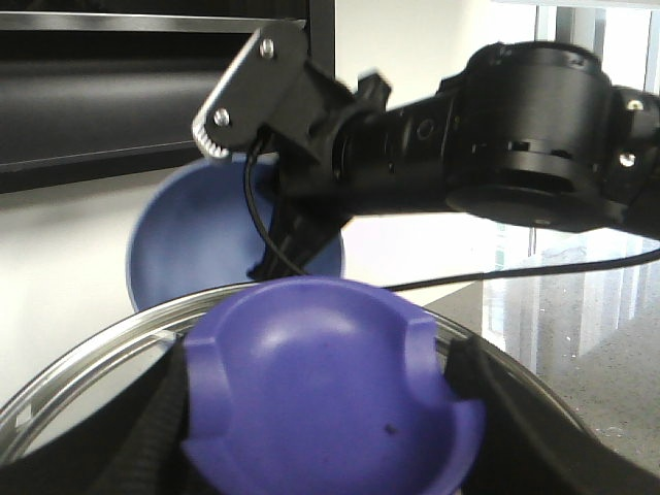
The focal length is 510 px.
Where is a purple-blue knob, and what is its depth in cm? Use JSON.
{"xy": [330, 392], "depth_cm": 10.9}
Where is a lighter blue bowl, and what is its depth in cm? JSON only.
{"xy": [197, 237], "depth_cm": 34.5}
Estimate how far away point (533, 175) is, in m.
0.181
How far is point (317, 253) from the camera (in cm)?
29.7
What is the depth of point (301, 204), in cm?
28.6
